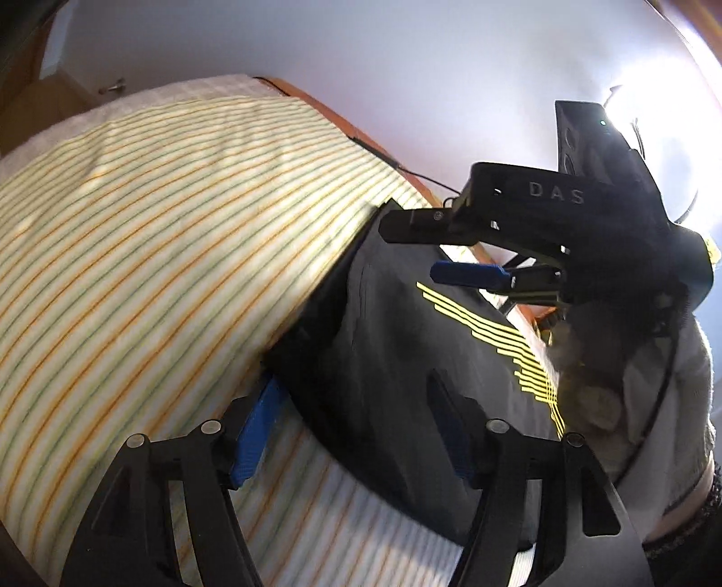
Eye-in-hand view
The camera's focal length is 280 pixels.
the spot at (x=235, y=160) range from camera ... 6.5 inches.
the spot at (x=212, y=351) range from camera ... 4.2 inches.
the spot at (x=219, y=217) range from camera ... 5.4 inches.
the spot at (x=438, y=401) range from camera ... 4.0 inches.
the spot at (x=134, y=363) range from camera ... 3.2 inches.
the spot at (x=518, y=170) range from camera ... 3.5 inches.
